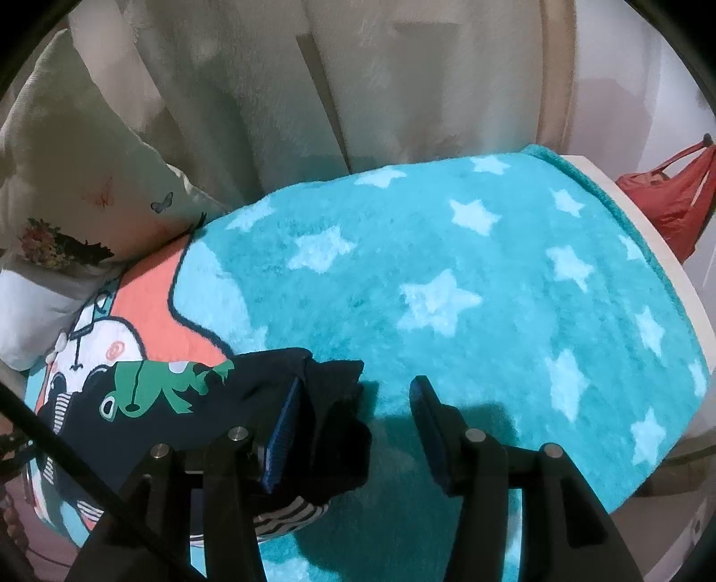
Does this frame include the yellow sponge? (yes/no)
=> No.
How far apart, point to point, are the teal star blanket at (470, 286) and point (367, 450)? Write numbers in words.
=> Five inches.
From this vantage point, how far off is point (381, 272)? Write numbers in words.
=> Eight inches.
